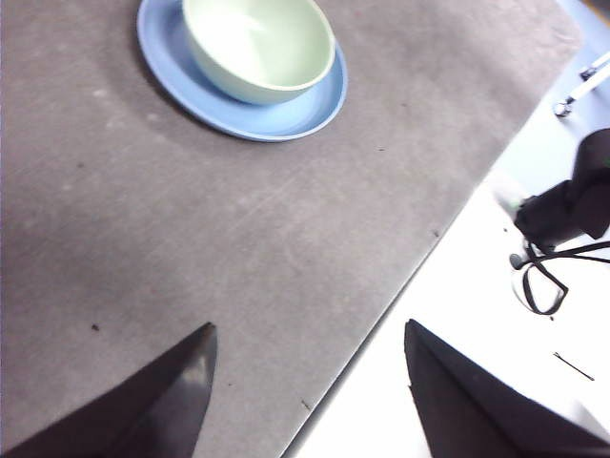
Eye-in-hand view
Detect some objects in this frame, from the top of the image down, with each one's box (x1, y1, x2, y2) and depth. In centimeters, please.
1. blue plate: [137, 0, 347, 142], 39.2 cm
2. light green bowl: [183, 0, 335, 104], 44.4 cm

